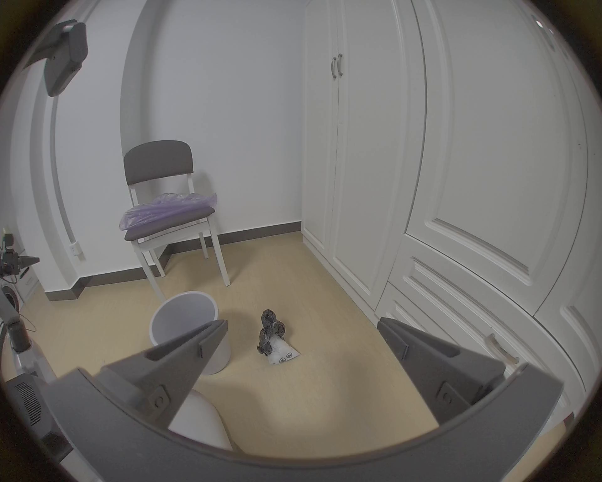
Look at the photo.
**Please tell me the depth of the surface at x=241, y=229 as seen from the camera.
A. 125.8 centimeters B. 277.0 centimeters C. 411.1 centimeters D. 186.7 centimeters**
A. 125.8 centimeters

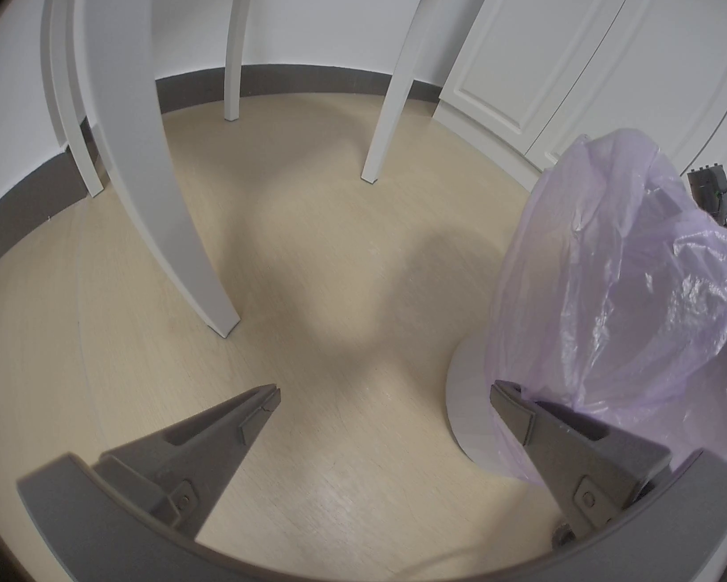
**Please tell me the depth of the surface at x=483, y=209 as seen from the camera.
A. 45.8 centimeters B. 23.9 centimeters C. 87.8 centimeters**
A. 45.8 centimeters

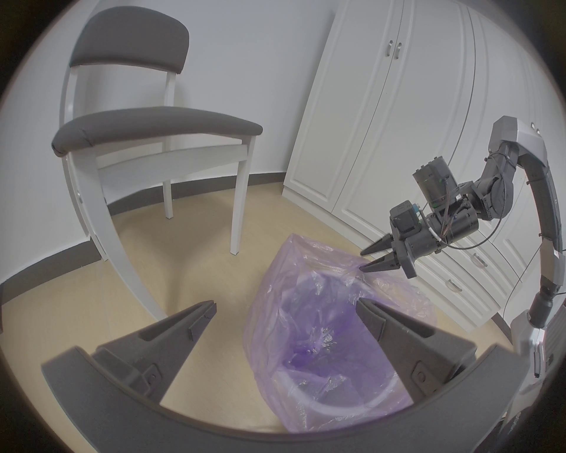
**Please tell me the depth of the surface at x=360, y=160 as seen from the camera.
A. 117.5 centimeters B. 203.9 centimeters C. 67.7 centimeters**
C. 67.7 centimeters

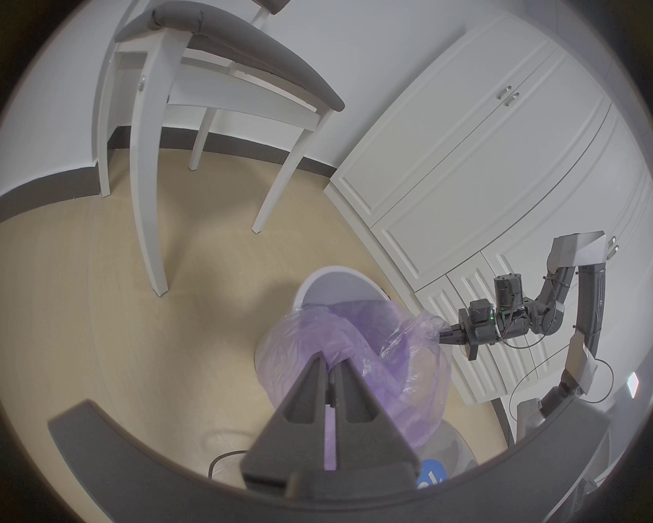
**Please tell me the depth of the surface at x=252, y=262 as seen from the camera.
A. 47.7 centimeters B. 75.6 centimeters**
A. 47.7 centimeters

